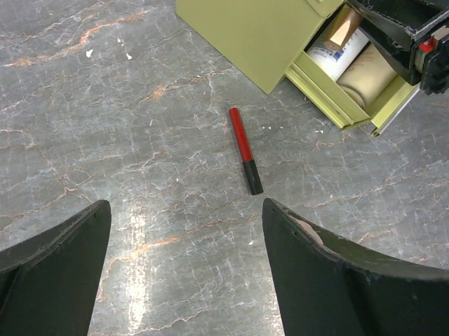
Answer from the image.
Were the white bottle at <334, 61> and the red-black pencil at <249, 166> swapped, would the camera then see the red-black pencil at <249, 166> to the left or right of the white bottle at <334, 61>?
Right
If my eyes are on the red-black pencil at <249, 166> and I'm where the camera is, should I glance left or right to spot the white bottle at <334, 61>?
Right
